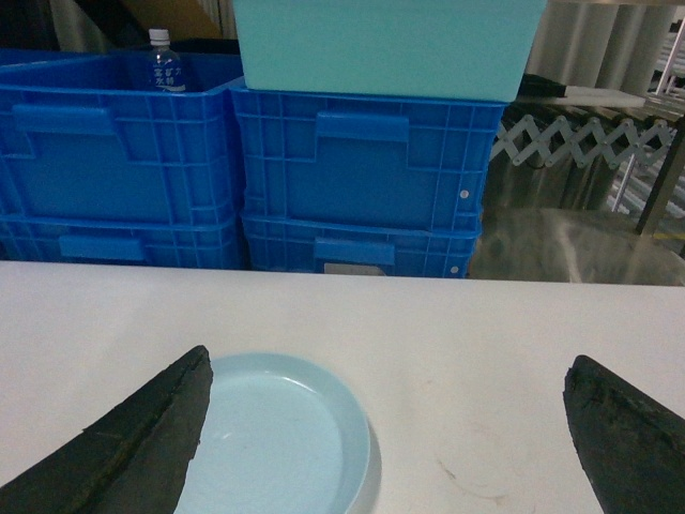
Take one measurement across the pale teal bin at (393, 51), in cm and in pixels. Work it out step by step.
Real size ≈ 29.9 cm
Edges: (241, 51), (529, 51)
Apparent size = 529 - 241 = 288 px
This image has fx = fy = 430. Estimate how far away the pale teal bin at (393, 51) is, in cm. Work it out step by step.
Depth = focal length · real size / apparent size = 430 · 29.9 / 288 = 44.6 cm
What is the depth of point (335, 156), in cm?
50.6
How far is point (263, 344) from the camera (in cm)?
42.2
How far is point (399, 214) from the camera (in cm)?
53.9
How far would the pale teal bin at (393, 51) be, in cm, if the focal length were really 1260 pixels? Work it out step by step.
Depth = focal length · real size / apparent size = 1260 · 29.9 / 288 = 130.8 cm
